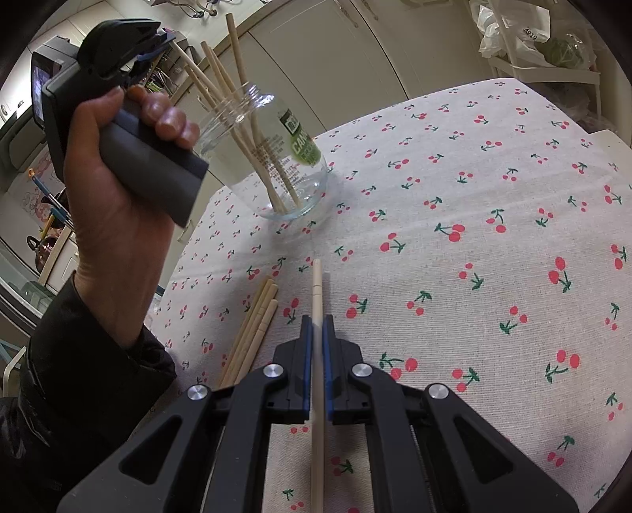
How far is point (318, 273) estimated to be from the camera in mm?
148

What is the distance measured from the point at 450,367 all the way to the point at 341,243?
0.107 metres

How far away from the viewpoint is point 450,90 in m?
0.193

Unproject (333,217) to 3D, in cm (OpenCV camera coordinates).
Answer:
(1.2, -3.7, 18.7)

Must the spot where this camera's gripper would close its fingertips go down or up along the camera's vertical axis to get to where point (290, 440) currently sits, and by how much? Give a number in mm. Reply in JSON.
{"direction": "down", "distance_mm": 57}

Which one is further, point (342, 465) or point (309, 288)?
point (309, 288)

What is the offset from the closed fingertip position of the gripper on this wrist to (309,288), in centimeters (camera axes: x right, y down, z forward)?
(-0.7, -2.1, 3.0)

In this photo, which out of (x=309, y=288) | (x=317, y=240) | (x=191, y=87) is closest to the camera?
(x=309, y=288)

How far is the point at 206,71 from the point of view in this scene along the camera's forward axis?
707 mm

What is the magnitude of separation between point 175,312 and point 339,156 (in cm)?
25.9

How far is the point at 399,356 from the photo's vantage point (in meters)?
0.103

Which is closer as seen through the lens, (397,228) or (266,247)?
(397,228)

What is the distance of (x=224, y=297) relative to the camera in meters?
0.209

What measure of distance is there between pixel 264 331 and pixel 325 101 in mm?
938

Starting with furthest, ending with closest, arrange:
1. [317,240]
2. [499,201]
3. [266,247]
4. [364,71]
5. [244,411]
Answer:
[364,71], [266,247], [317,240], [499,201], [244,411]

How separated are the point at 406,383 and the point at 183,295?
0.263m

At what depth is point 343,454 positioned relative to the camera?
0.286ft

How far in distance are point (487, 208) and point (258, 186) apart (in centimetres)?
16.3

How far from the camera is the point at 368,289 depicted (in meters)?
0.133

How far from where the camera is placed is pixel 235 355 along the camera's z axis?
0.514 feet

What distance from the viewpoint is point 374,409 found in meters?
0.060

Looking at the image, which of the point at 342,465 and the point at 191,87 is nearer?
the point at 342,465

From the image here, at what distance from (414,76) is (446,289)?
87.0 centimetres

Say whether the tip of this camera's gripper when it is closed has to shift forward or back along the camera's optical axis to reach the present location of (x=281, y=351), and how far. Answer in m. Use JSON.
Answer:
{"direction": "back", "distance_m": 0.035}

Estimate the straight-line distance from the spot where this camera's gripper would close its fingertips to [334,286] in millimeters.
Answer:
31

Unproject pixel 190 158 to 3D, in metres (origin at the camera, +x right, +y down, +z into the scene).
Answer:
(-0.071, -0.059, 0.112)

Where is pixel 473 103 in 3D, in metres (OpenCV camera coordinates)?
(0.153, -0.157, 0.161)
